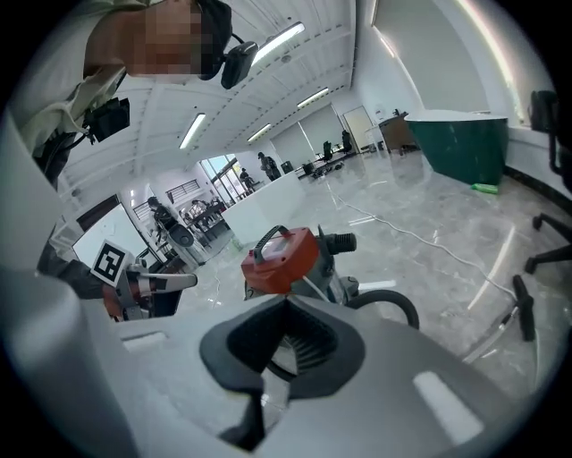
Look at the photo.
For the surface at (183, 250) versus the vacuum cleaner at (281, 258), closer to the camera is the vacuum cleaner at (281, 258).
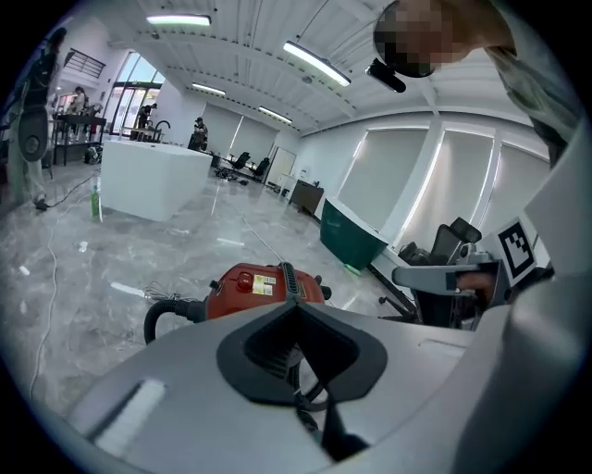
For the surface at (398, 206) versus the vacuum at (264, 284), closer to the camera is the vacuum at (264, 284).
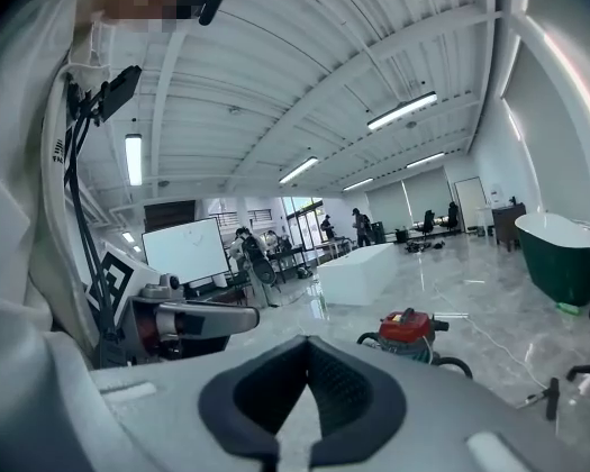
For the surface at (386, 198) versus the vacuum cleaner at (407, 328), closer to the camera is the vacuum cleaner at (407, 328).
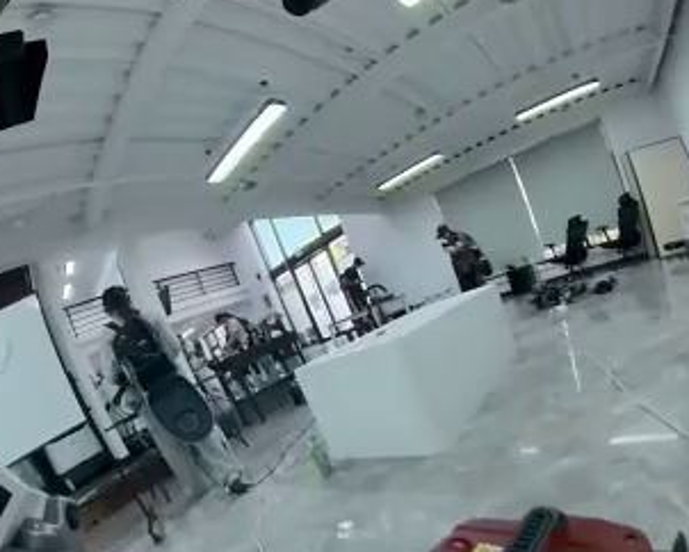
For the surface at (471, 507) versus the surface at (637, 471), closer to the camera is the surface at (637, 471).
